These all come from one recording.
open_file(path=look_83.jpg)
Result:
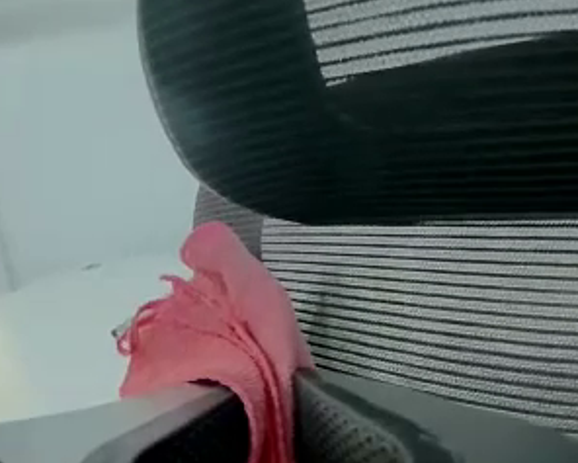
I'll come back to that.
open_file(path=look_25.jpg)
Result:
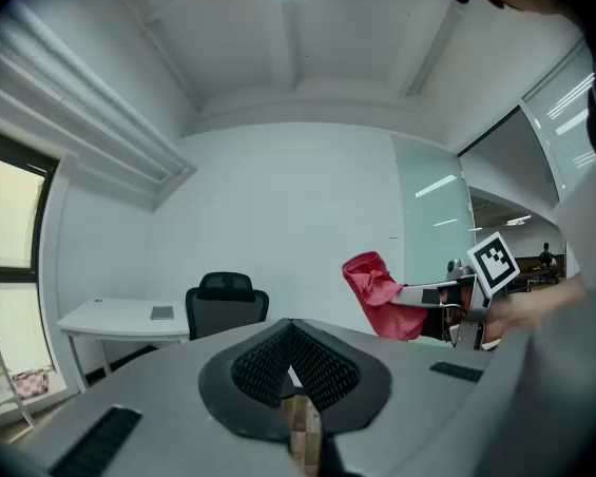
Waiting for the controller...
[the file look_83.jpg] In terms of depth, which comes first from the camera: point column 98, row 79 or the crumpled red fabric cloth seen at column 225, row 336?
The crumpled red fabric cloth seen at column 225, row 336
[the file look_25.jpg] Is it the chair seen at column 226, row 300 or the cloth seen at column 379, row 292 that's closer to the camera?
The cloth
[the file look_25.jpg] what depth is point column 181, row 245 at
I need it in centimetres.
126.3 cm
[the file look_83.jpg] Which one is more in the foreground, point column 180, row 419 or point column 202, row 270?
Point column 180, row 419
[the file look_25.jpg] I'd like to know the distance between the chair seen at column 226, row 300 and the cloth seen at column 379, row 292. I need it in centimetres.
93.8 cm
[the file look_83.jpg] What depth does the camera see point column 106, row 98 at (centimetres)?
88.9 cm
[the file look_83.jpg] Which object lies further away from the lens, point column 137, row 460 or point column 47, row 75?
Point column 47, row 75
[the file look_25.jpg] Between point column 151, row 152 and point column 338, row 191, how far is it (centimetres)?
166.9 cm
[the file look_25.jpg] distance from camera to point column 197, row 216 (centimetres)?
129.5 cm
